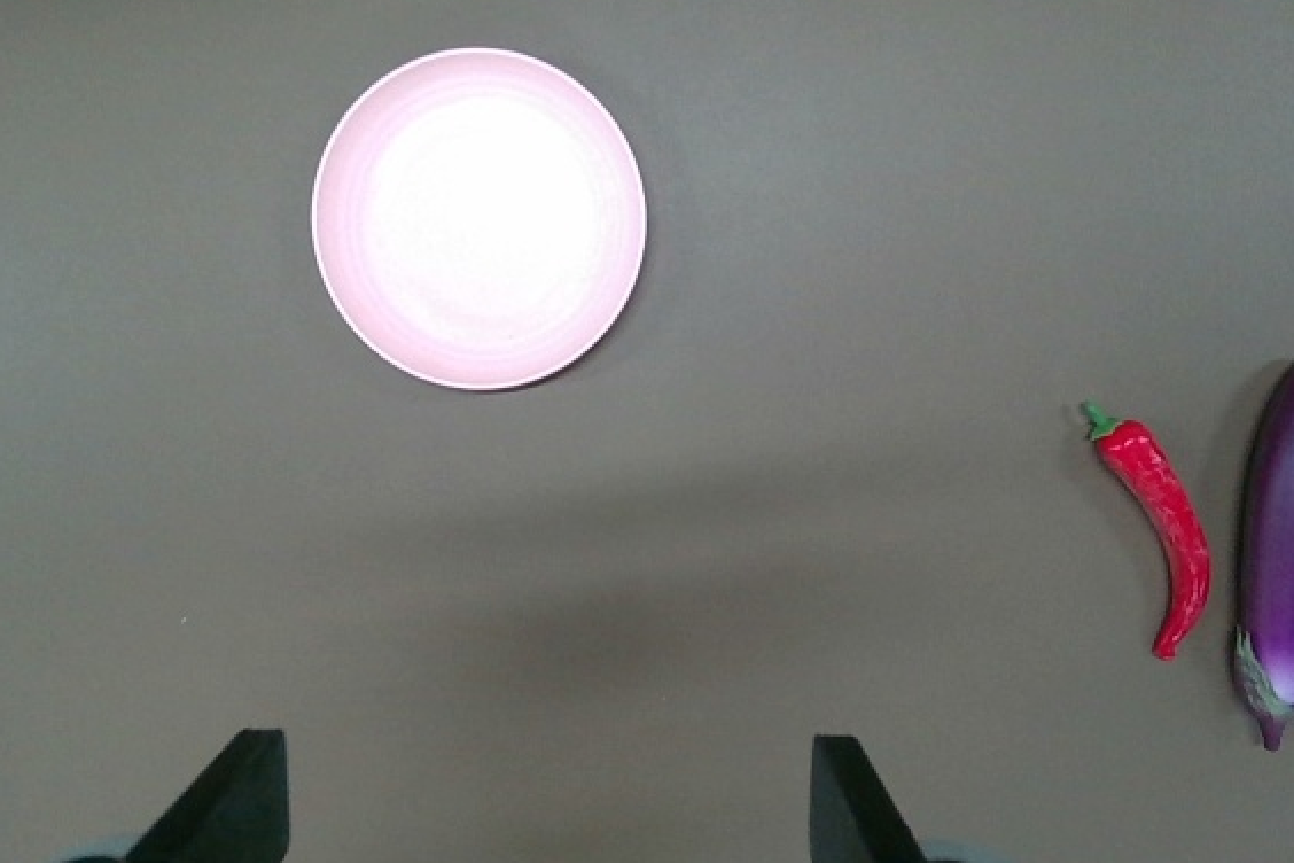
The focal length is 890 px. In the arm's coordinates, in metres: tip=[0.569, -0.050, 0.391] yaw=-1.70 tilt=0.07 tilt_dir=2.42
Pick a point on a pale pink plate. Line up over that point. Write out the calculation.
Pale pink plate: at (476, 205)
Spot straight below the gripper: (615, 425)
Error right in the image ≈ -0.082 m
Error up in the image ≈ 0.137 m
Image right, in the arm's axes = (cos(yaw), sin(yaw)) = (cos(-1.70), sin(-1.70)) = (-0.129, -0.992)
Image up, in the arm's axes = (-sin(yaw), cos(yaw)) = (0.992, -0.129)
Move = error right · image right + error up · image up = -0.082 · (-0.129, -0.992) + 0.137 · (0.992, -0.129) = (0.146, 0.064) m
Target = tip + move = (0.569, -0.050) + (0.146, 0.064) = (0.715, 0.014) m
Length of the move = √(0.146² + 0.064²) = 0.159 m
Lined up to begin with (within 0.02 m)? 0.159 ≥ 0.02, so no
